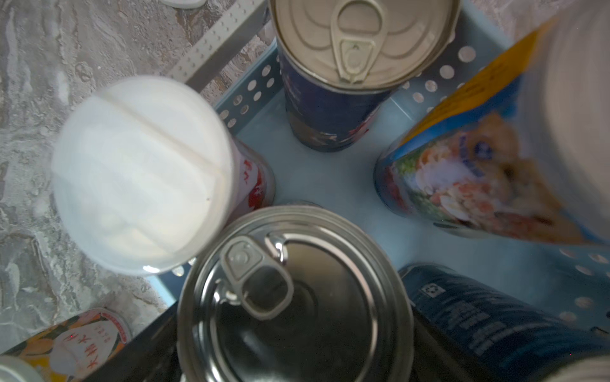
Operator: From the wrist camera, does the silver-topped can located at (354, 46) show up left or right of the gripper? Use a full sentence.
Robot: With the gripper as reference, the silver-topped can located at (354, 46) sits to the right.
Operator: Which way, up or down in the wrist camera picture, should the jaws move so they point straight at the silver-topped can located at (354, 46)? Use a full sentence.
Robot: Per the wrist feed, pointing the jaws at the silver-topped can located at (354, 46) needs a move up.
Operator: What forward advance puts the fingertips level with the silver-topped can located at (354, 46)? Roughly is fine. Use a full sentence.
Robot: Depth-wise, along the approach, the silver-topped can located at (354, 46) lies in front of the fingers by 32 mm.
